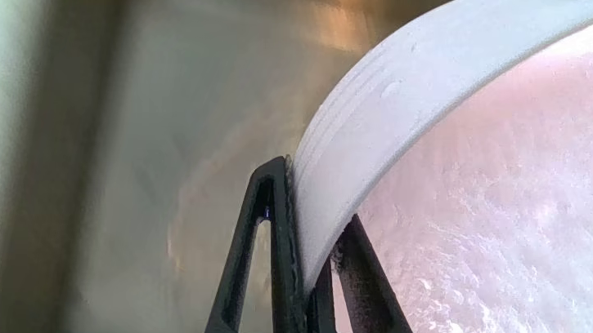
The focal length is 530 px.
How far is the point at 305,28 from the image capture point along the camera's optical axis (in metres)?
0.458

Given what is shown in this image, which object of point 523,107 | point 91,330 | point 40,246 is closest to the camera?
point 523,107

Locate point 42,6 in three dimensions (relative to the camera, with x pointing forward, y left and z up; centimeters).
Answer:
(25.7, 12.7, 8.0)

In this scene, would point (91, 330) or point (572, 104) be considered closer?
point (572, 104)

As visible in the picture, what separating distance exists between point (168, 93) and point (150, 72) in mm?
24

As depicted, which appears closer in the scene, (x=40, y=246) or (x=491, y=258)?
(x=491, y=258)

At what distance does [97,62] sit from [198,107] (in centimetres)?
10.3

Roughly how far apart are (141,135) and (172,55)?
0.245 ft

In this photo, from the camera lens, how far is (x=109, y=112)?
0.441 metres

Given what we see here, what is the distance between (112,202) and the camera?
0.445 meters

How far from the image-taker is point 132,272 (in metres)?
0.450

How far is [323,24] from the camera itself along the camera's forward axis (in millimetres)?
454

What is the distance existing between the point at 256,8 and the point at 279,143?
4.61 inches

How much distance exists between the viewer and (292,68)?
0.478 m

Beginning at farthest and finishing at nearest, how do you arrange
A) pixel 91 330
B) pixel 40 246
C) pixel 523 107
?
pixel 91 330
pixel 40 246
pixel 523 107

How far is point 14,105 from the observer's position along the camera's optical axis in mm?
245

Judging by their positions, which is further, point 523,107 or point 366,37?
point 366,37

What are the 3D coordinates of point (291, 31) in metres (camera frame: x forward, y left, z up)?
(0.462, 0.005, 0.115)

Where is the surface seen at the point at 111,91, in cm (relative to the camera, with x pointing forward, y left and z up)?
(43.7, 15.6, 6.3)

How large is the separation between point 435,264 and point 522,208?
1.18 inches

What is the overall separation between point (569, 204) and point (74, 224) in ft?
1.203

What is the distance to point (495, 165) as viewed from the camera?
0.529 ft

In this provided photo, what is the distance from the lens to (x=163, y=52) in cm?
45.1
